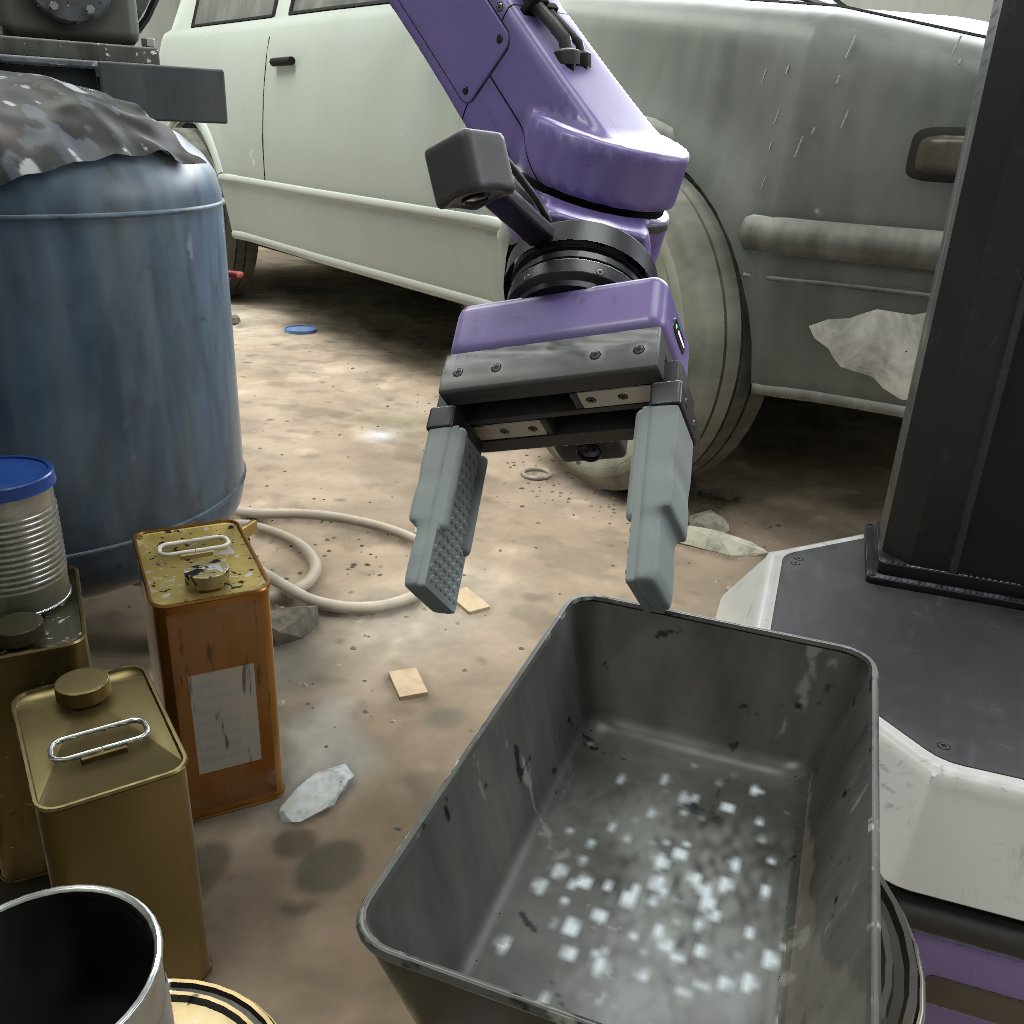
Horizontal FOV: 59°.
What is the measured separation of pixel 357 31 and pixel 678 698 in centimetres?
224.6

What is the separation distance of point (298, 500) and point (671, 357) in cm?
127.8

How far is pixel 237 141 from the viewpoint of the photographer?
9.270 ft

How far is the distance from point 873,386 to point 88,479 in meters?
1.060

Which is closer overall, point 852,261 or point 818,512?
point 852,261

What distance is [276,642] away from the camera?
1.122 meters

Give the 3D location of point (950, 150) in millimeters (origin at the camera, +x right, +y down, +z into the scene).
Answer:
(570, -470, 1171)

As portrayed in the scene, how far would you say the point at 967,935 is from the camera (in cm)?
54.3

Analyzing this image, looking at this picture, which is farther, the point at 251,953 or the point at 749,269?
the point at 749,269

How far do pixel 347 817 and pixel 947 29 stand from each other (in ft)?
4.135

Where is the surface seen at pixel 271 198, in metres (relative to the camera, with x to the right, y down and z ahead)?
(-0.723, -0.942, 2.705)

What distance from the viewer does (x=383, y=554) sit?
1.382 meters

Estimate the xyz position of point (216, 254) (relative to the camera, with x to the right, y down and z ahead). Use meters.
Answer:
(-0.318, -0.277, 0.968)

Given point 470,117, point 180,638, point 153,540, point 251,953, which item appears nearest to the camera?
point 470,117

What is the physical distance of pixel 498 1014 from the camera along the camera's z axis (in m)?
0.210

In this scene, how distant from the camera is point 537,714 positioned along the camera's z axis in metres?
0.336

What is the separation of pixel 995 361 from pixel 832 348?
25.41 inches

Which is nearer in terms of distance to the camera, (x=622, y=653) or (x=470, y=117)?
(x=622, y=653)

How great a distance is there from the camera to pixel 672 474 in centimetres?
32.9

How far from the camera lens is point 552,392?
0.368 metres

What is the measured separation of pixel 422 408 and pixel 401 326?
951 millimetres

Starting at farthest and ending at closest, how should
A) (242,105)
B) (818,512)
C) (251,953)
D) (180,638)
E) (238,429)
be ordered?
(242,105)
(818,512)
(238,429)
(180,638)
(251,953)

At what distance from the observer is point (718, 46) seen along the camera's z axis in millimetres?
1360
